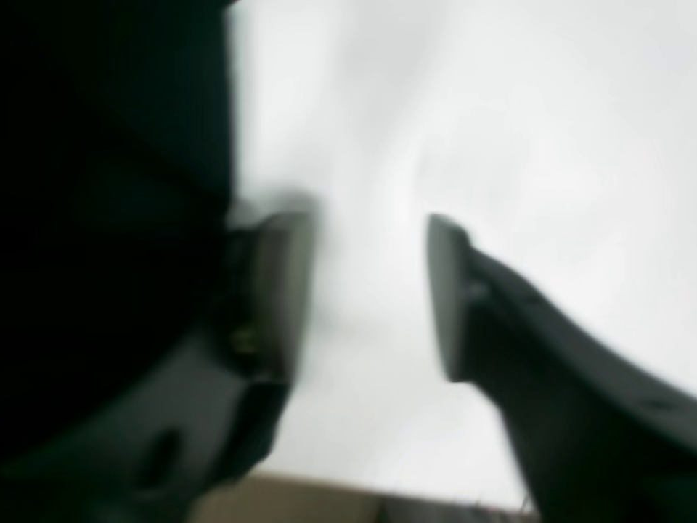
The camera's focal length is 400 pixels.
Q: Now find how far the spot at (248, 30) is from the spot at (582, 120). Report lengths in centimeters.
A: 17.1 cm
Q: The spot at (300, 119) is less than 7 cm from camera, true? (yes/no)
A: No
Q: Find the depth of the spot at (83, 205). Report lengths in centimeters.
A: 13.4 cm
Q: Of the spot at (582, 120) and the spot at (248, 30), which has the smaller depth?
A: The spot at (248, 30)
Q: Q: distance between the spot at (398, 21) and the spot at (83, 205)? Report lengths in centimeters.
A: 15.0 cm
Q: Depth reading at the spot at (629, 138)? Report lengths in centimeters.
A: 21.3 cm
